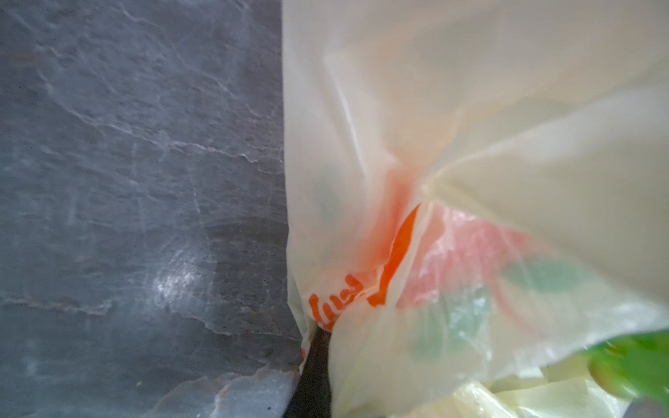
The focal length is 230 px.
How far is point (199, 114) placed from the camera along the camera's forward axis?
7.9 centimetres

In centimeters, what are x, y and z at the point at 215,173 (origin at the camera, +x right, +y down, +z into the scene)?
(-4.1, -0.9, 8.2)

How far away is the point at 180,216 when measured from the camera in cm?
8.0

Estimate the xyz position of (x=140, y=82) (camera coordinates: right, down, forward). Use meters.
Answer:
(-0.060, -0.035, 0.073)

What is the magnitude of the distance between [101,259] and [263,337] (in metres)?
0.061

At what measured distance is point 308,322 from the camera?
0.089m

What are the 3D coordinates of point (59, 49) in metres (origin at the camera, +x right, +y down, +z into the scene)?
(-0.079, -0.041, 0.067)

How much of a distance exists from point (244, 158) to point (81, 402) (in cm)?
9.5

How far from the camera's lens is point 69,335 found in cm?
7.6

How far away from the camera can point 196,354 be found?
8.7cm

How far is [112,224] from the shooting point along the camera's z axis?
75 millimetres

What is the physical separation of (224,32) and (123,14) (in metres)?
0.028

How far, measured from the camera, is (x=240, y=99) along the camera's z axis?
0.082 metres

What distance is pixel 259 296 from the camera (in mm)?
91

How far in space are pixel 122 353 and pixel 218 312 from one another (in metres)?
0.032

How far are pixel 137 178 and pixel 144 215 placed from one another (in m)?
0.011

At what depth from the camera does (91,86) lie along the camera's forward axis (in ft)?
0.229

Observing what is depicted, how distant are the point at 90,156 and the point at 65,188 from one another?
0.038 ft
